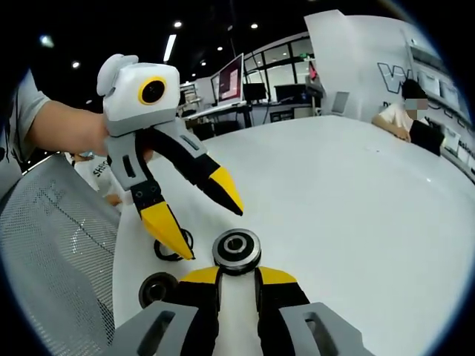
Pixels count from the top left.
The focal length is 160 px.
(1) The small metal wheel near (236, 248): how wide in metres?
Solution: 0.04 m.
